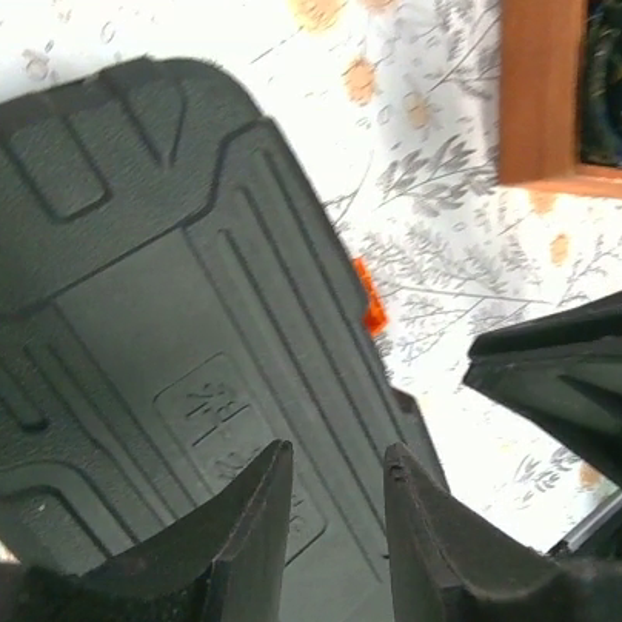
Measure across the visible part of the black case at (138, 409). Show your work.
Real size: about 13.4 cm
Edges: (0, 536), (333, 232)
Apparent size = sqrt((333 - 0)^2 + (536 - 232)^2) = 451 px
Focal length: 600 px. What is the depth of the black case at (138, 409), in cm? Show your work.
Distance = focal length * real size / apparent size = 600 * 13.4 / 451 = 17.8 cm
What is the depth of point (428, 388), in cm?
33.1
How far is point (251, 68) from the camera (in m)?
0.248
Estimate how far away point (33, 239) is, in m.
0.153
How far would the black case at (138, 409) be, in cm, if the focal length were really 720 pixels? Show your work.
Distance = focal length * real size / apparent size = 720 * 13.4 / 451 = 21.4 cm
